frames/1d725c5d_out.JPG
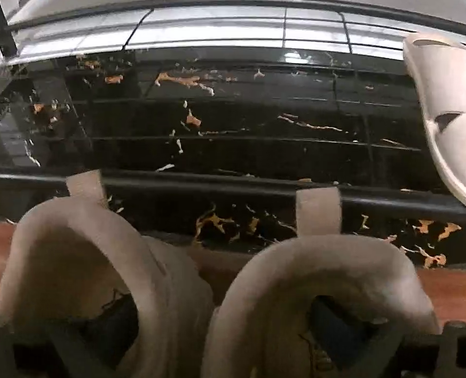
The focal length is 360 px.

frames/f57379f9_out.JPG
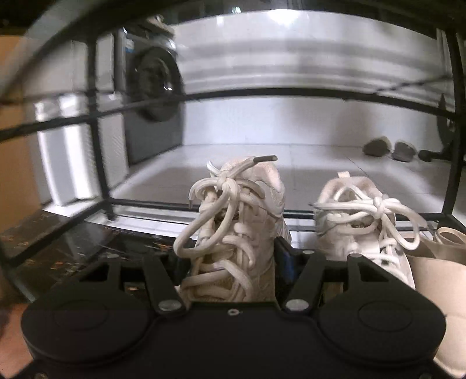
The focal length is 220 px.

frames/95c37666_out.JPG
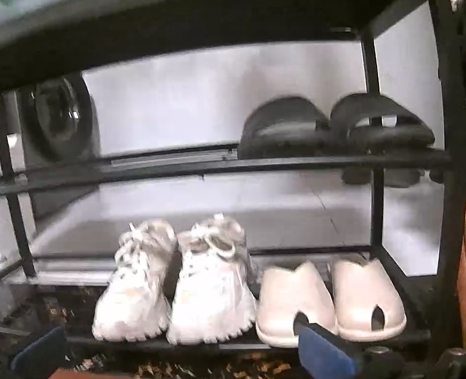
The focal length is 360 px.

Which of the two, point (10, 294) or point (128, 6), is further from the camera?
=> point (10, 294)
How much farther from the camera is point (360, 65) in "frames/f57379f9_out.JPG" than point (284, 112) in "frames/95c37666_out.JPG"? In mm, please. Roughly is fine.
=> 645 mm
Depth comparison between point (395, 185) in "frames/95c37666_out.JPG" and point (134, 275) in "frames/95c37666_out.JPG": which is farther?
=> point (395, 185) in "frames/95c37666_out.JPG"
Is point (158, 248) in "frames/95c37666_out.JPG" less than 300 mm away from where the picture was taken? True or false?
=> false
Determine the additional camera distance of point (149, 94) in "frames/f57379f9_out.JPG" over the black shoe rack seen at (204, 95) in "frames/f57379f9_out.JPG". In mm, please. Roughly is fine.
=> 757 mm
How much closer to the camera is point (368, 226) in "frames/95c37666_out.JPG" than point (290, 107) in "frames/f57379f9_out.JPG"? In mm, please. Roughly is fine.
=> 356 mm
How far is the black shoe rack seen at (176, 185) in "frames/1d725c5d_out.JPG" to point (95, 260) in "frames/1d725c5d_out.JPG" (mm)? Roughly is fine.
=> 72 mm
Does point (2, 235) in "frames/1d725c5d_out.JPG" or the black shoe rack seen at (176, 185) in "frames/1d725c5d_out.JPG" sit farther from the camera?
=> point (2, 235) in "frames/1d725c5d_out.JPG"
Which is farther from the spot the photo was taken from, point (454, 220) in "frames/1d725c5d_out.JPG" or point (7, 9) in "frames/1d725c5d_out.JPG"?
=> point (7, 9) in "frames/1d725c5d_out.JPG"
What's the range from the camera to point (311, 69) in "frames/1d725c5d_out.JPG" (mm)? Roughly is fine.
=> 367 mm
